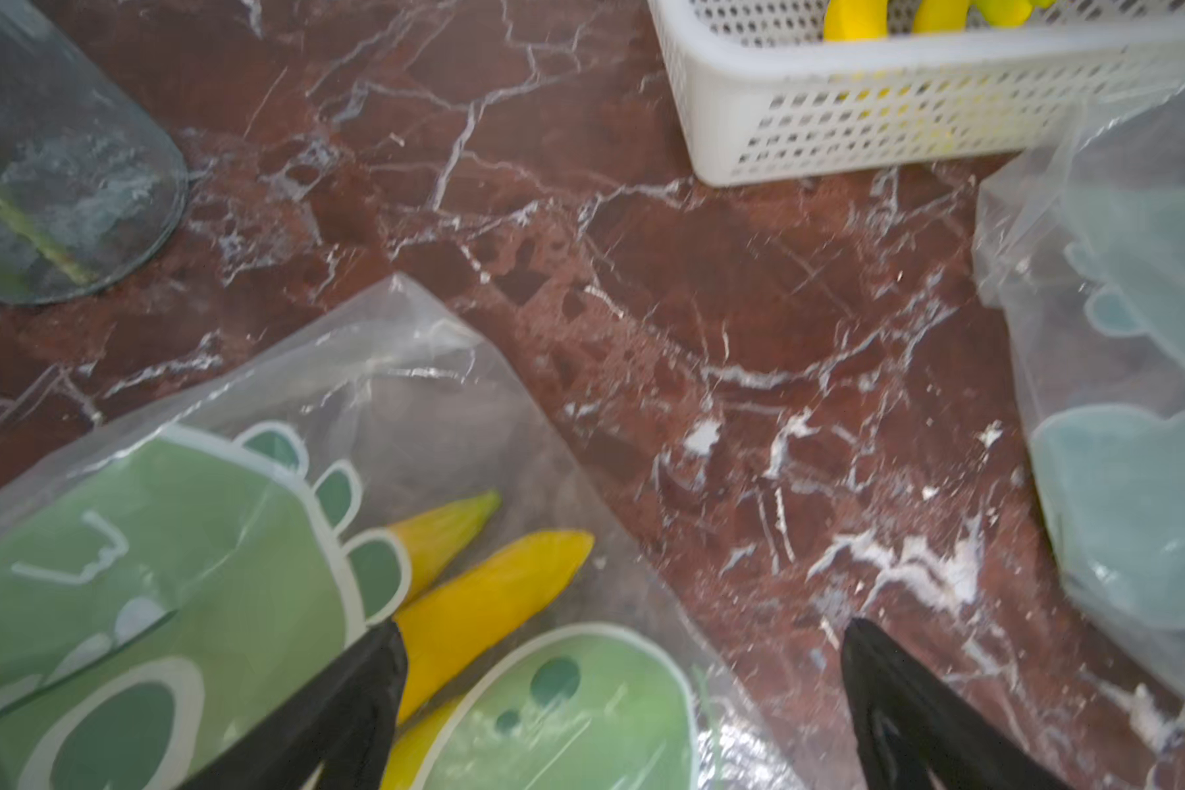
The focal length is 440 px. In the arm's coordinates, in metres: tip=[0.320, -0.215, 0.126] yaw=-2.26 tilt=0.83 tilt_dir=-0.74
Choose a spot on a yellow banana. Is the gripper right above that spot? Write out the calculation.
Yellow banana: pixel (476, 607)
Spot straight below the gripper: (607, 603)
Error right in the picture ≈ -0.052 m
Error up in the picture ≈ 0.001 m
Picture right, in the arm's axes = (cos(yaw), sin(yaw)) = (cos(-2.26), sin(-2.26)) = (-0.636, -0.772)
Picture up, in the arm's axes = (-sin(yaw), cos(yaw)) = (0.772, -0.636)
Move = error right × picture right + error up × picture up = -0.052 × (-0.636, -0.772) + 0.001 × (0.772, -0.636) = (0.034, 0.040) m
Target = tip + move = (0.320, -0.215) + (0.034, 0.040) = (0.354, -0.175) m
Distance to move = √(0.034² + 0.040²) = 0.052 m
Lined up (within 0.02 m)? 0.052 ≥ 0.02, so no
